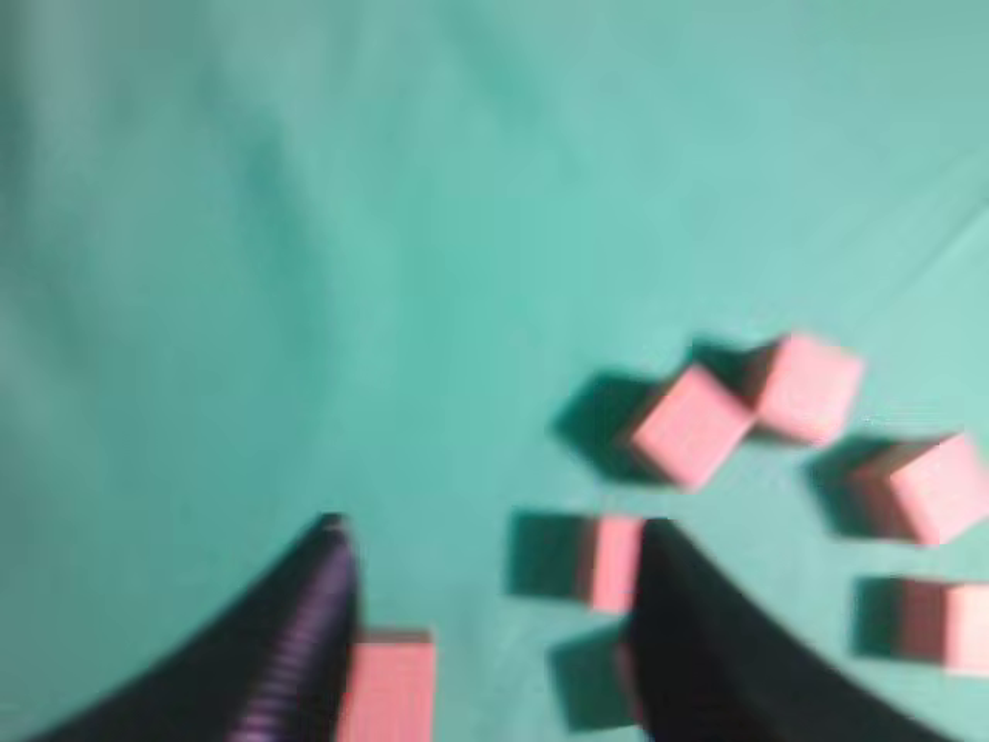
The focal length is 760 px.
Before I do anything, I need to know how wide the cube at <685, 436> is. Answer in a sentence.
The span of the cube at <685, 436> from edge to edge is 2.9 cm.

